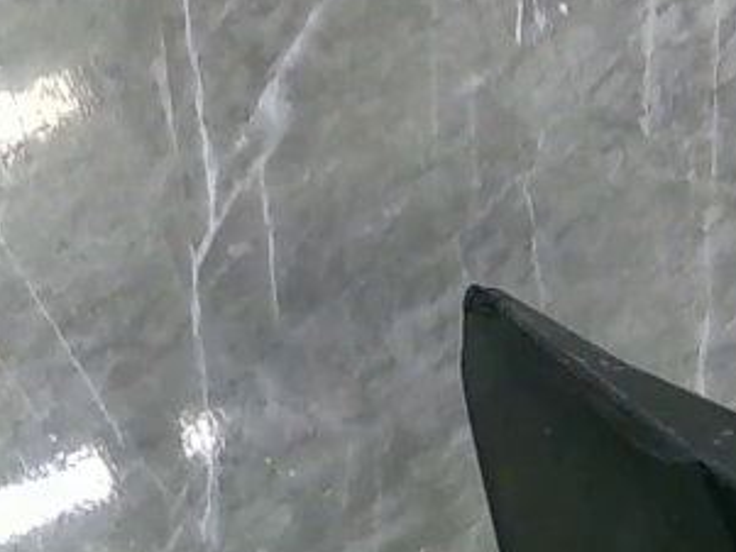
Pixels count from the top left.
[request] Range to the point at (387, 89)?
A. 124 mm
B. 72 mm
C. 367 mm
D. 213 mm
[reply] C.
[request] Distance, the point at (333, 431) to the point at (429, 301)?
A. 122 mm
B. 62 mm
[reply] B.
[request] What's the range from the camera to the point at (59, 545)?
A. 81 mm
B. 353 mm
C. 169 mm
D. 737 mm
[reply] B.
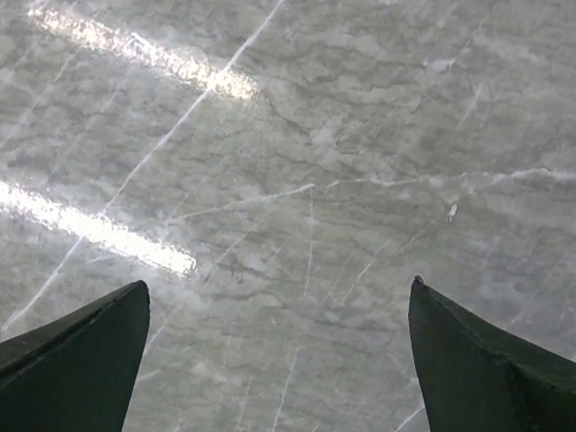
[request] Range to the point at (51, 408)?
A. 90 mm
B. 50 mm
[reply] A.
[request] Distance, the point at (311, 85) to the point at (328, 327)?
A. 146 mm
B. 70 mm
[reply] A.
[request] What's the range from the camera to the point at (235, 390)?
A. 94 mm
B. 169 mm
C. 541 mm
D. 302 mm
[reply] D.
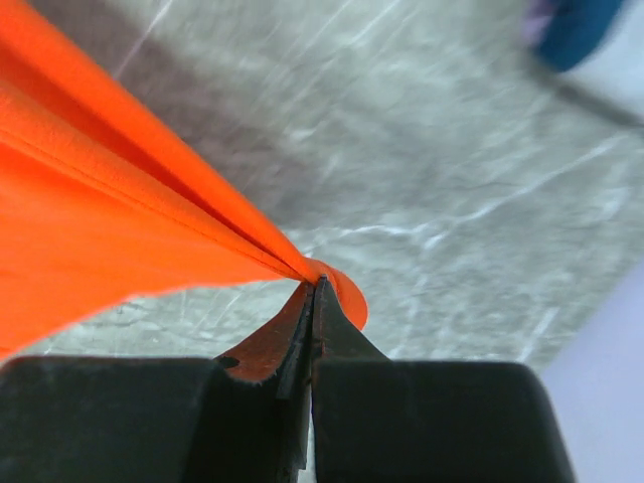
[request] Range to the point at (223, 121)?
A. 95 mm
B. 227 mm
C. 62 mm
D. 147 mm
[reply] B.
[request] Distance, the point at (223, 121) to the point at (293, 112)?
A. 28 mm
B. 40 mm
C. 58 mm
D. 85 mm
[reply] B.
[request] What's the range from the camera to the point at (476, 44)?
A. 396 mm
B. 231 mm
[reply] B.
